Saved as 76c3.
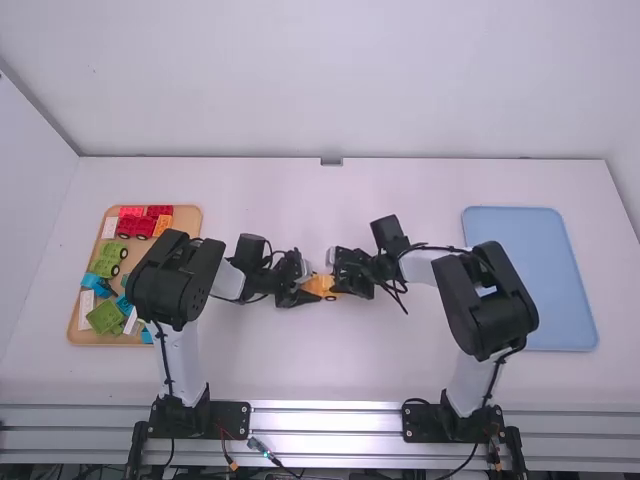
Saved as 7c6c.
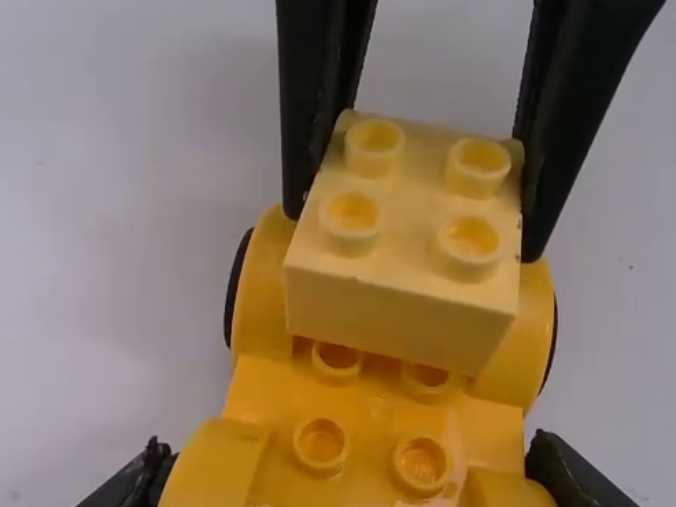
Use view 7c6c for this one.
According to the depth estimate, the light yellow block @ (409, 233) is 8.1 cm from the camera.
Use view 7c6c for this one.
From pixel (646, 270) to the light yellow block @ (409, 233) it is 9.4 cm.
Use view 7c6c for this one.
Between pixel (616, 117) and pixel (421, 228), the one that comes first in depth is pixel (421, 228).
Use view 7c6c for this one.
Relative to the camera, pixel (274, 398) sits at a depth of 9.4 cm.
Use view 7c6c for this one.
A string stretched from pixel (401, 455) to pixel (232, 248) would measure 7.0 cm.
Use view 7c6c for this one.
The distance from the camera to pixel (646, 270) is 14.2 cm.
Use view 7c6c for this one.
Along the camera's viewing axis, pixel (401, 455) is 8.6 cm out.
